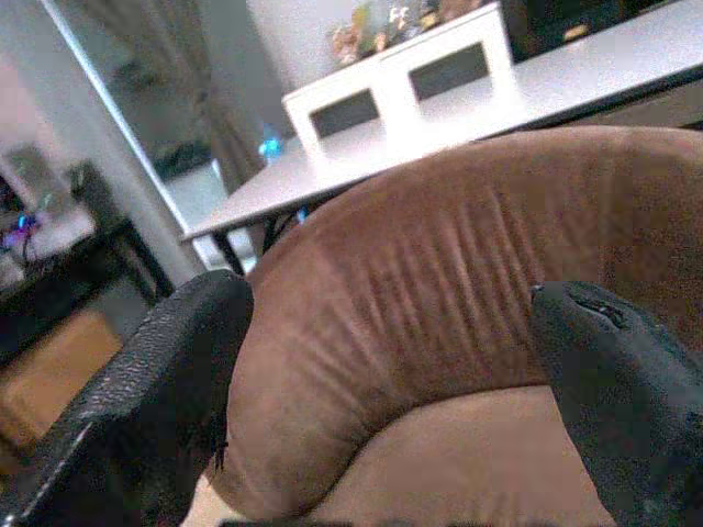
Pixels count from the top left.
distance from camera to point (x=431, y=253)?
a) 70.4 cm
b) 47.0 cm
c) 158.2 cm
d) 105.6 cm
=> a)
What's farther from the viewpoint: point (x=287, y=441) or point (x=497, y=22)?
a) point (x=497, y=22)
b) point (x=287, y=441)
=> a)
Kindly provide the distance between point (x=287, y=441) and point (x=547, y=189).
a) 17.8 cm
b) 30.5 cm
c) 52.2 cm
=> c)
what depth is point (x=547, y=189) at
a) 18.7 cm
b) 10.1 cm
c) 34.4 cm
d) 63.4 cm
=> d)
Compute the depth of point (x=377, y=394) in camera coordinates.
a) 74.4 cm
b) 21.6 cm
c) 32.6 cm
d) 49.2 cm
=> a)
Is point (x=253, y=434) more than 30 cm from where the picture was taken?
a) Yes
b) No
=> a)
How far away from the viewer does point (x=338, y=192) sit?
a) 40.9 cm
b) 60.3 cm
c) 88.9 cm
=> c)
